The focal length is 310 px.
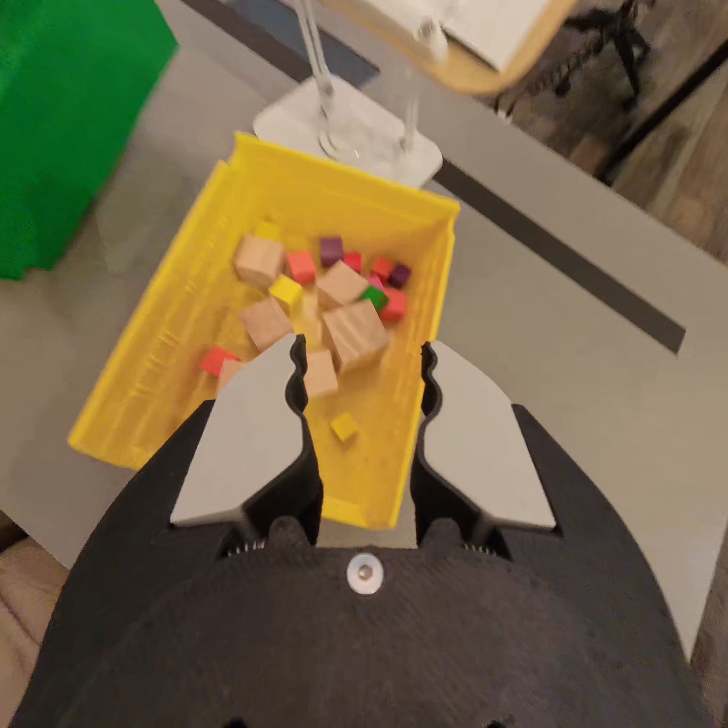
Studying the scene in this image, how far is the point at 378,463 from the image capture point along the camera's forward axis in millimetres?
269

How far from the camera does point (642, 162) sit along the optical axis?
1541 millimetres

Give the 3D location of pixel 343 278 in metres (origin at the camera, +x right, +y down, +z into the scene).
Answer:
(-0.021, -0.089, 0.317)

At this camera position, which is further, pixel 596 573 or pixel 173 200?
pixel 173 200

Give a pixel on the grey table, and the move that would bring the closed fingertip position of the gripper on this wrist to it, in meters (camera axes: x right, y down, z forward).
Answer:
[532,394], offset (0.193, 0.044, 0.207)

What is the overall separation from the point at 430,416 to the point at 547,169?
1.784 feet

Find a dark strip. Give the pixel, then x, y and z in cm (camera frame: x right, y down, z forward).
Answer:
(559, 256), at (26.4, -14.6, 41.3)

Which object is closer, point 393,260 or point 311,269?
point 311,269

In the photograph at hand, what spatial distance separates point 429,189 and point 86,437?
1.473 ft

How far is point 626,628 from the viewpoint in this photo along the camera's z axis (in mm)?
47

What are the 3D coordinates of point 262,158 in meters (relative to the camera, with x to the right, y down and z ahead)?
(-0.093, -0.189, 0.281)

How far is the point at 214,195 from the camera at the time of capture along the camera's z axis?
25.5cm

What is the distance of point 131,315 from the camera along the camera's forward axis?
317 millimetres

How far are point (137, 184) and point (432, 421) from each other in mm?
459

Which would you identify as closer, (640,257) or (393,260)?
(393,260)

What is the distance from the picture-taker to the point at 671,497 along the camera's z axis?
1.106ft

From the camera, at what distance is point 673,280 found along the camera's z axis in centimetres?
42.7

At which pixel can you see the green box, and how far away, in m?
(67, 130), 0.261 m

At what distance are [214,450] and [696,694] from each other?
92 mm

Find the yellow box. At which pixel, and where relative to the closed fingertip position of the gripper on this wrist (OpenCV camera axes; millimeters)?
(189, 315), offset (-152, -32, 122)

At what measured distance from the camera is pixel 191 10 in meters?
0.456
